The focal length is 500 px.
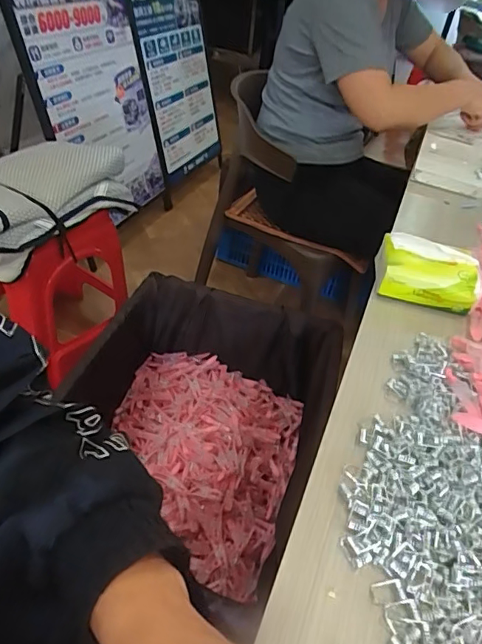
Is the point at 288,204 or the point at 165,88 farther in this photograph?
the point at 165,88

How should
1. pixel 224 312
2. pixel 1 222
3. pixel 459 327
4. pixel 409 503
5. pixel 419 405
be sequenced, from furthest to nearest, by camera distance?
pixel 224 312, pixel 1 222, pixel 459 327, pixel 419 405, pixel 409 503

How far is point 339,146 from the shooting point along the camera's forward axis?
1.23 m

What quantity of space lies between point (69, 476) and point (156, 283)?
82.9 cm

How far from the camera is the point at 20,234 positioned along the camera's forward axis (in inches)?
40.02

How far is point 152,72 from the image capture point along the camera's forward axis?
1.68 metres

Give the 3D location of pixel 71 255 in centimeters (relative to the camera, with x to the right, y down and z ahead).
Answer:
(-38.9, -15.2, 115.2)

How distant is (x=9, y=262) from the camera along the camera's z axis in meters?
1.03

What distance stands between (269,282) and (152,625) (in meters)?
1.60

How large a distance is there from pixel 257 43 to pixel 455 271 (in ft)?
6.42

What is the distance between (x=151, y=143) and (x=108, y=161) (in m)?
0.60

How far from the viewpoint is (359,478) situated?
405 millimetres

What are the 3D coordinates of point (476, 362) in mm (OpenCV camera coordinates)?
(243, 42, 516)

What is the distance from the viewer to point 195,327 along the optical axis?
1.19 m

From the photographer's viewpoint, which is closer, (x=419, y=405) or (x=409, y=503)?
(x=409, y=503)

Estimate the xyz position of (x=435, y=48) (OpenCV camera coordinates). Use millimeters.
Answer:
(507, -710, 1299)

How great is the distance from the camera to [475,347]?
0.53m

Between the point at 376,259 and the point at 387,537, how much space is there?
0.38m

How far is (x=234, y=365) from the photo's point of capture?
3.989 feet

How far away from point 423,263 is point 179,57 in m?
1.53

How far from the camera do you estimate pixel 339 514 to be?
38.5cm

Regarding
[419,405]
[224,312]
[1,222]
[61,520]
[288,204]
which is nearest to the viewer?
[61,520]

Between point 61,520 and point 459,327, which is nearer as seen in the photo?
point 61,520
